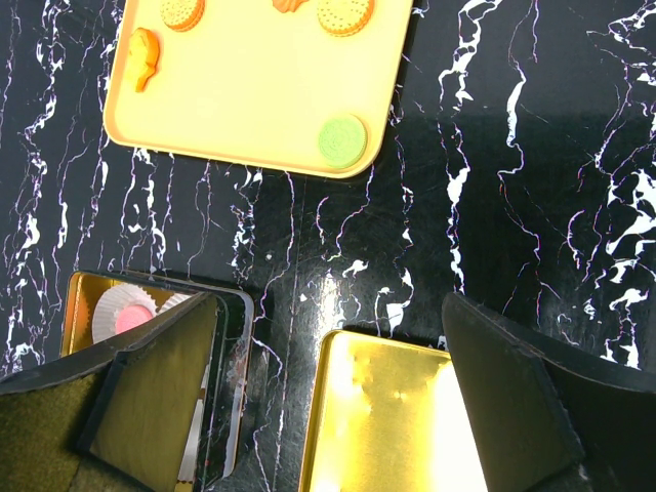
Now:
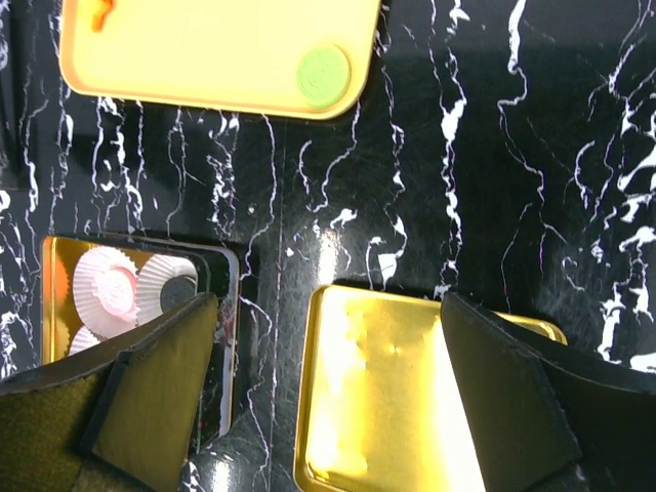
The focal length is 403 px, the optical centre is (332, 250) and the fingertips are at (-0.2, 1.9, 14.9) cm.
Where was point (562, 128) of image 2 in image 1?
[555, 197]
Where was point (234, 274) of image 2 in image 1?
[248, 316]
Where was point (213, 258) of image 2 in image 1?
[231, 300]
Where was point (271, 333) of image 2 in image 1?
[280, 375]
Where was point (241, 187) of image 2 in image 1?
[260, 235]
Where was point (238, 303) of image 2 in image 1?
[250, 344]
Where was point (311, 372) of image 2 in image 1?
[318, 415]
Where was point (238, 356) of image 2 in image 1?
[247, 396]
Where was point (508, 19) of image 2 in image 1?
[507, 102]
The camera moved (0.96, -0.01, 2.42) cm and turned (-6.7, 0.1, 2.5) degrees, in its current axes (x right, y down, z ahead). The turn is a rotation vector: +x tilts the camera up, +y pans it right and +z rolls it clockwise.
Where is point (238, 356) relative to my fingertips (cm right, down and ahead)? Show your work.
In image 1: (247, 396)
Lens distortion: small
With the camera's turn undone = (247, 396) rotated by (6.7, -0.1, -2.5) degrees = (254, 348)
Parallax in x = 254 - 238 = 16 px
Pixels from centre = 254 - 332 = -78 px
Depth = (focal length × move right - pixels from centre × move ahead) / parallax = (403 × 0.96 - (-78) × 2.42) / 16 = (386.88 - (-188.76)) / 16 = 575.64 / 16 = 36.0 cm
Right of the camera = (x - centre x) × depth / focal length = (238 - 332) × 36.0 / 403 = -8.4 cm
Down from the camera = (y - centre y) × depth / focal length = (356 - 250) × 36.0 / 403 = 9.5 cm
From the fingertips = (right, down, depth) - fingertips = (-8.4, 9.5, 36.0) - (-0.2, 1.9, 14.9) = (-8.2, 7.6, 21.1) cm
Would closing now pinch that exact spot? no
